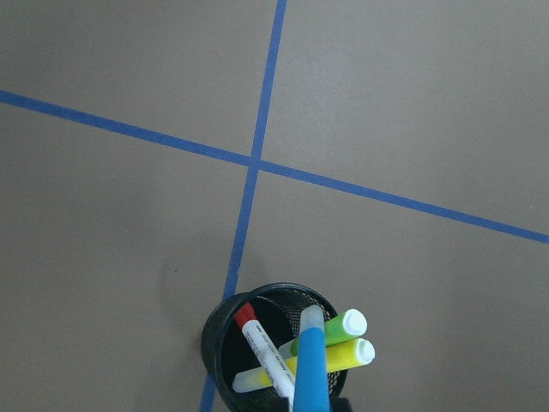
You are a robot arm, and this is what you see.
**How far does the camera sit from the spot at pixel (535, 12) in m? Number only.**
0.550

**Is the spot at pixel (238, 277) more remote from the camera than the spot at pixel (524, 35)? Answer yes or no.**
No.

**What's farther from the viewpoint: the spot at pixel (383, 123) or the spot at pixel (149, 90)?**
spot at pixel (383, 123)

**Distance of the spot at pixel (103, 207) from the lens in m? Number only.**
0.333

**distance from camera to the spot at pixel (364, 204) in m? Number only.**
0.404

